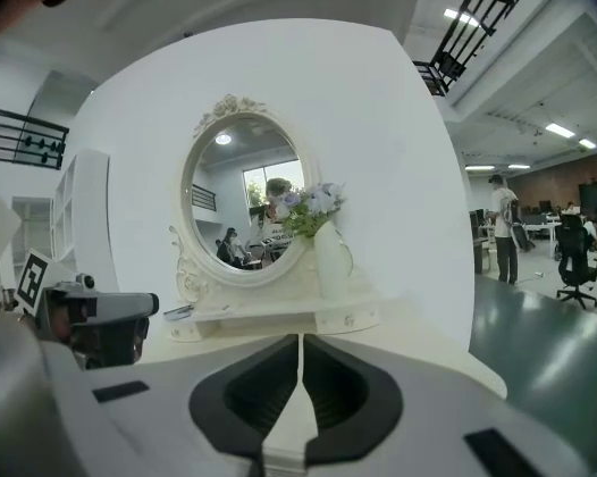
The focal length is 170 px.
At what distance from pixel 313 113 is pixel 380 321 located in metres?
0.713

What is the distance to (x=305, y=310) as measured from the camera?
400 mm

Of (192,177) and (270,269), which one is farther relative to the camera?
(192,177)

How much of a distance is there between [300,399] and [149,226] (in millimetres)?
834

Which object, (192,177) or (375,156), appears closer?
(375,156)

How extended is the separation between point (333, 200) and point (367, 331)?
344 mm

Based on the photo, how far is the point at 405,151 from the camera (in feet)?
1.665

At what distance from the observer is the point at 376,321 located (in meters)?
0.401

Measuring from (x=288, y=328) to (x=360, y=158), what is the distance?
1.958 ft

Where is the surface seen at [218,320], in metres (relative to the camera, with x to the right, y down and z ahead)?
(-0.298, 0.302, 0.561)

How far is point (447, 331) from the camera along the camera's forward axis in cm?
48.2

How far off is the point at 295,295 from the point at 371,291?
23.6 centimetres

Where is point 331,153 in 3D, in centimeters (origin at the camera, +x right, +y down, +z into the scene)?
(11.0, -28.2, 53.4)

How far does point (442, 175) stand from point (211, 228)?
870 millimetres

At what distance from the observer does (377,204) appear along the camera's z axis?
1.716 ft

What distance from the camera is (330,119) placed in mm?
531

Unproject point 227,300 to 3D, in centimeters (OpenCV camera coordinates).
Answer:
(-25.7, 22.2, 57.1)

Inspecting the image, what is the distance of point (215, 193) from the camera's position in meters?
0.604

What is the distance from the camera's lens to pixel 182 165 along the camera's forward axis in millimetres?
568

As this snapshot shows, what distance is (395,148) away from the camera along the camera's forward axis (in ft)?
1.677
